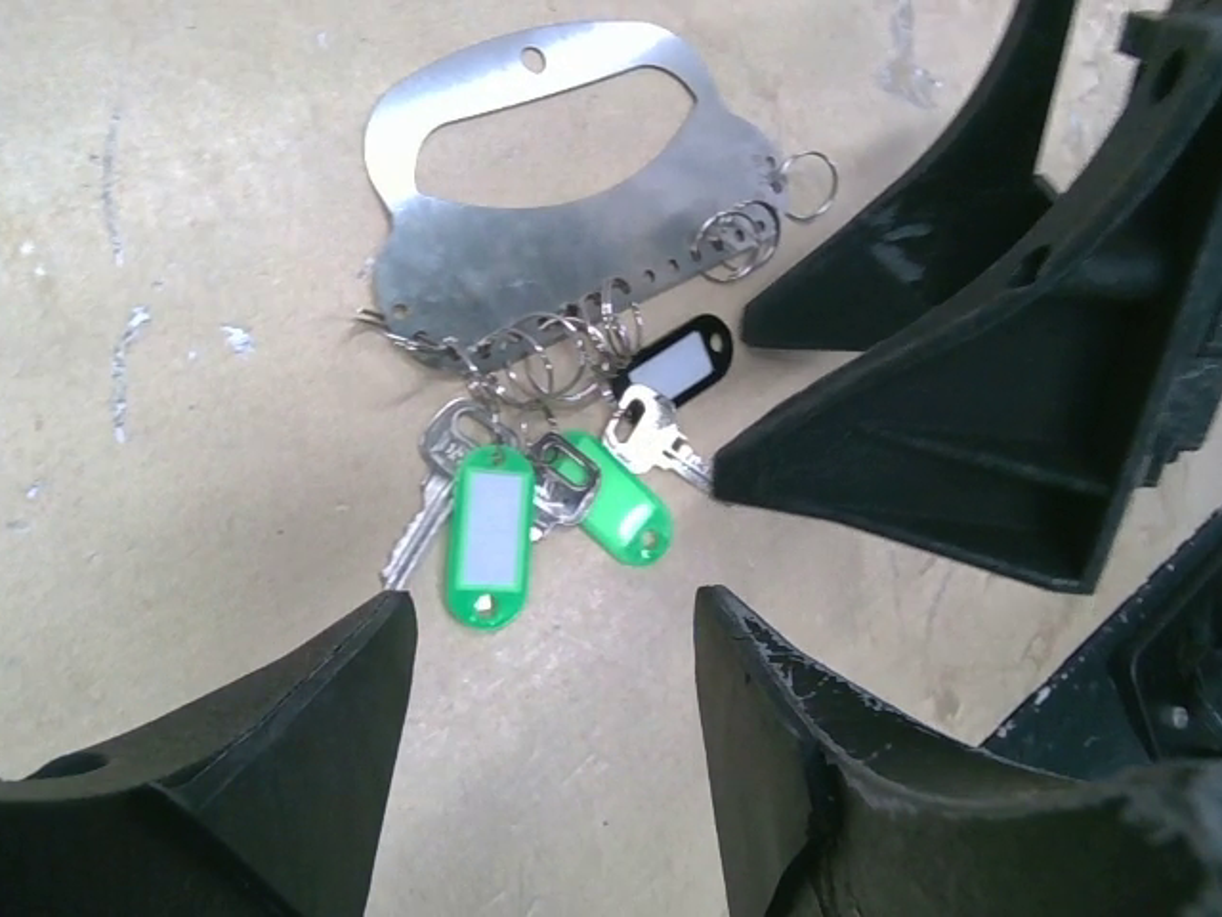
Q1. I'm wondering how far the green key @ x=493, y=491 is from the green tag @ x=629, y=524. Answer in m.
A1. 0.043

